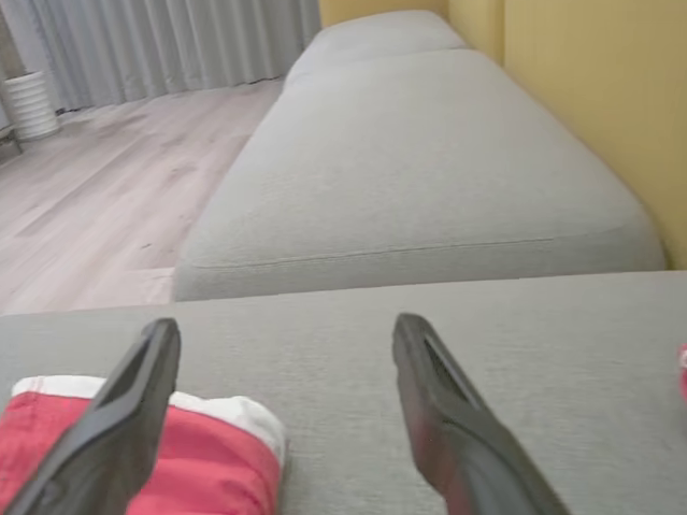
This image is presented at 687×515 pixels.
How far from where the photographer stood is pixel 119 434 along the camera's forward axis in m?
0.07

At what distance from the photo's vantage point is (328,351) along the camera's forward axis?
14.41 inches

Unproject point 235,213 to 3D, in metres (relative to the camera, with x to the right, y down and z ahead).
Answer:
(-0.139, -0.057, 0.678)

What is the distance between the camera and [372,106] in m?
1.00

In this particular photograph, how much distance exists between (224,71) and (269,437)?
12.100 feet

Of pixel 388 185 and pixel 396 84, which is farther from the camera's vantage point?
pixel 396 84

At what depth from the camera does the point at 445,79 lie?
112.3cm

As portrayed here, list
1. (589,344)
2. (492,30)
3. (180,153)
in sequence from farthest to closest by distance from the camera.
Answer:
(180,153) → (492,30) → (589,344)

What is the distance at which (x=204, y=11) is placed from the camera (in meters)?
3.44

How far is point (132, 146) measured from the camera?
100.65 inches

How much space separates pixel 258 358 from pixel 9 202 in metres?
2.16

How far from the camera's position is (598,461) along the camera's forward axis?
0.875ft

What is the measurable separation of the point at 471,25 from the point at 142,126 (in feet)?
6.19

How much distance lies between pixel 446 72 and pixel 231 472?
3.622 feet

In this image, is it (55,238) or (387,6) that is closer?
(55,238)

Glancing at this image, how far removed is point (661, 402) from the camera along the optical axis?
0.980 ft

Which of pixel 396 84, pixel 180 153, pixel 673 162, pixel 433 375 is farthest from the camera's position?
pixel 180 153

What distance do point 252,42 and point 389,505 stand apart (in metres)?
3.65

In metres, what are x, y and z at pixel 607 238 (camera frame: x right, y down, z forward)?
(0.268, -0.019, 0.576)

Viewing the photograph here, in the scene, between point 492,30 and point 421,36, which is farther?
point 421,36

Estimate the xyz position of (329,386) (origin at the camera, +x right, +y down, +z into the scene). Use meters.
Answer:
(-0.009, 0.081, 0.329)

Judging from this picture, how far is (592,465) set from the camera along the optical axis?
266 millimetres

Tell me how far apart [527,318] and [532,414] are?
0.327ft
